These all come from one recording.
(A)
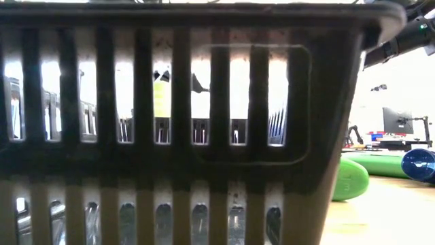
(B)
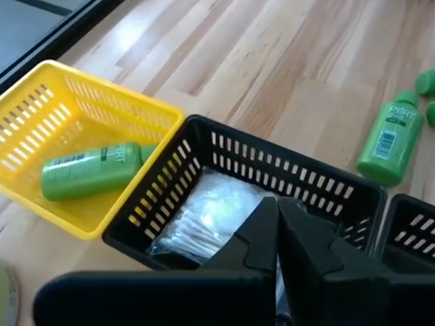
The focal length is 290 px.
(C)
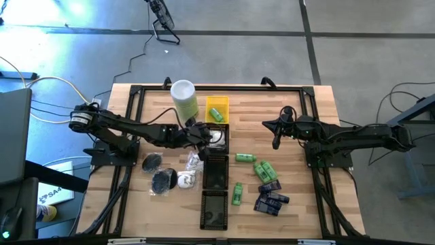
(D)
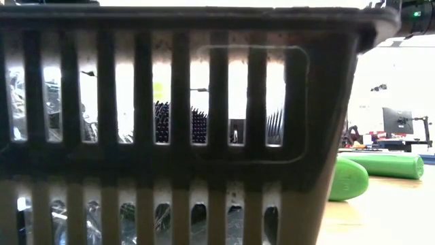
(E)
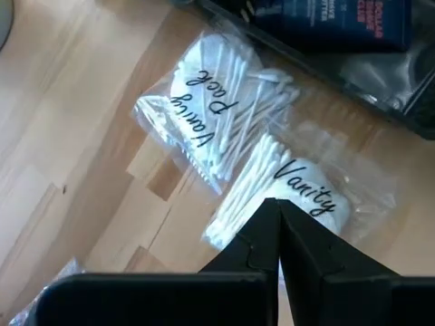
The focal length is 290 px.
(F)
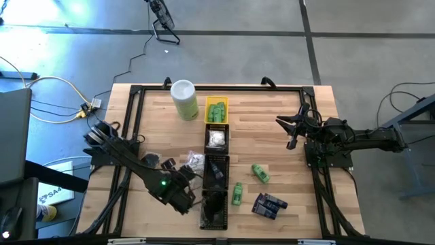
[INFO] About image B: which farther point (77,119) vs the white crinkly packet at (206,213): Point (77,119).
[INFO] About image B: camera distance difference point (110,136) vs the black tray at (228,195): 7.8 centimeters.
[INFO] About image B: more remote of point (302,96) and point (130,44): Point (130,44).
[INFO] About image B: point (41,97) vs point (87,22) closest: Point (41,97).
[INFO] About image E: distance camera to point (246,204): 18.6 centimeters.
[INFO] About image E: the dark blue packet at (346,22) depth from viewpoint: 18.2 centimeters.
